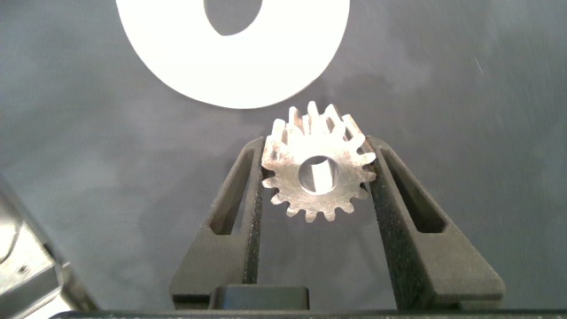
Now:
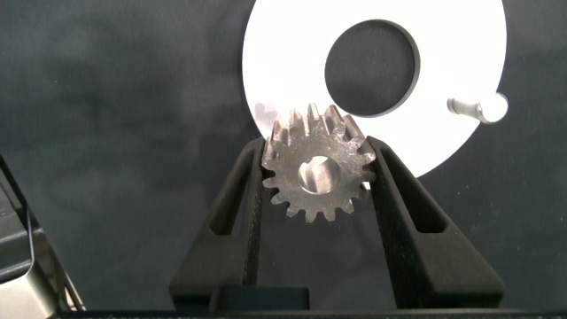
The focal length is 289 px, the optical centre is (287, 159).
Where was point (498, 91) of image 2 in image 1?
out of view
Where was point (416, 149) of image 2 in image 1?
[303, 47]
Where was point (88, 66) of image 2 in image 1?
[42, 80]
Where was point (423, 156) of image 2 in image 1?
[312, 51]
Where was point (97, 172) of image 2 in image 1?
[72, 165]
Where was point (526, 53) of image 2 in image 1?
out of view
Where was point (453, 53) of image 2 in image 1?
out of view
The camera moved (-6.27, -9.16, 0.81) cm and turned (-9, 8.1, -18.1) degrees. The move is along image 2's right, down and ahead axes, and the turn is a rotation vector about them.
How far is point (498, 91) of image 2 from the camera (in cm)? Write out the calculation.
Same point in image 1: out of view, so can't triangulate
Depth: about 16.2 cm
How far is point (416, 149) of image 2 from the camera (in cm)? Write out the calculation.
Same point in image 1: (303, 47)
Lens distortion: small
Without the rotation = (303, 47) rotated by (9, -8.1, 18.1) degrees = (306, -2)
Shift in y = -2 - 149 = -151 px
Pixels from centre = -2 - 159 = -161 px
Depth = (focal length * move down - pixels from centre * move ahead) / shift = (289 * (-9.16) - (-161) * 0.81) / (-151) = (-2647.24 - (-130.41)) / (-151) = -2516.83 / (-151) = 16.7 cm
